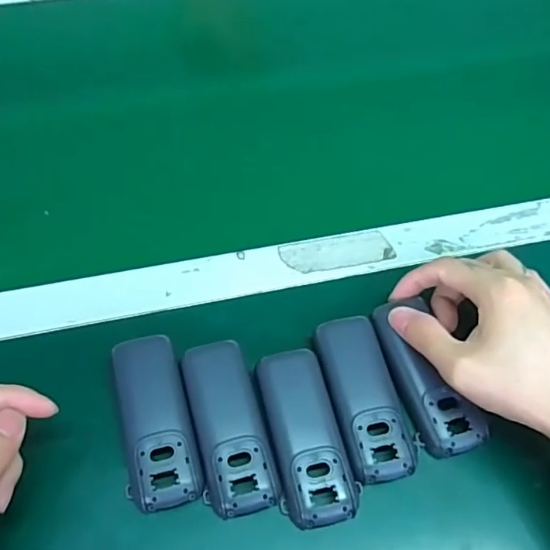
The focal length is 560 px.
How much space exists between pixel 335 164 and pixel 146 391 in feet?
2.517

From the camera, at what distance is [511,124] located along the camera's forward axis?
934 mm

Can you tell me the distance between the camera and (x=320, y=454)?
32.9 centimetres

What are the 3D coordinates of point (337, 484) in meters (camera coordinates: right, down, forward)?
(0.036, 0.124, 0.321)

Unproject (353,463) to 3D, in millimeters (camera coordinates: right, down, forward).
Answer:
(47, 115, 332)

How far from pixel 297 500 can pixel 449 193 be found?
805 millimetres

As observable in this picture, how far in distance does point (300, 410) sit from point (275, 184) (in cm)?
72.6

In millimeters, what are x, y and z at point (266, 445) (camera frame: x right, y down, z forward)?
(-5, 104, 331)

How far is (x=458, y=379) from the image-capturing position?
32.3cm

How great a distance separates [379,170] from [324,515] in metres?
0.802

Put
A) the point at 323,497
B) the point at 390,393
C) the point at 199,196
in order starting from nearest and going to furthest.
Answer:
the point at 323,497 < the point at 390,393 < the point at 199,196

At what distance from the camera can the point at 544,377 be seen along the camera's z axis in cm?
31.4

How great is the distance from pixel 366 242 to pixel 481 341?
0.141 metres

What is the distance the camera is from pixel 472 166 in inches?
38.55

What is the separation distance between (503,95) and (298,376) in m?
0.748

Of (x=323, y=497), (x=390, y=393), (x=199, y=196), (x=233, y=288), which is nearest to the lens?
(x=323, y=497)

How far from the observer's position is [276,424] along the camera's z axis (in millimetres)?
340

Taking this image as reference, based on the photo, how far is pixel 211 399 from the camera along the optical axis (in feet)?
1.138

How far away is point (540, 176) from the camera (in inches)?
36.66

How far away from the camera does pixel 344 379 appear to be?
1.179ft

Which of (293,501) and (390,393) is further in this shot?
(390,393)

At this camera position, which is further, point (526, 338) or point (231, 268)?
point (231, 268)
